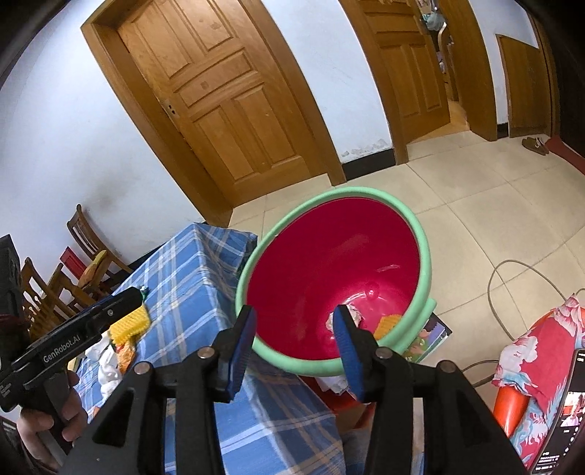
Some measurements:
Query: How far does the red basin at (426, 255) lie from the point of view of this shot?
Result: About 7.7 inches
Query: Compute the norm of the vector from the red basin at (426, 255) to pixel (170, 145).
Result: About 58.2 inches
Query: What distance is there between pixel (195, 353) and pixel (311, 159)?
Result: About 60.2 inches
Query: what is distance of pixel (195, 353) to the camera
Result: About 2.9 inches
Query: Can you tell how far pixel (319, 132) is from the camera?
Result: About 43.5 inches
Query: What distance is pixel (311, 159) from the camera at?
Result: About 56.4 inches
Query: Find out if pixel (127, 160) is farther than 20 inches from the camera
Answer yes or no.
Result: Yes
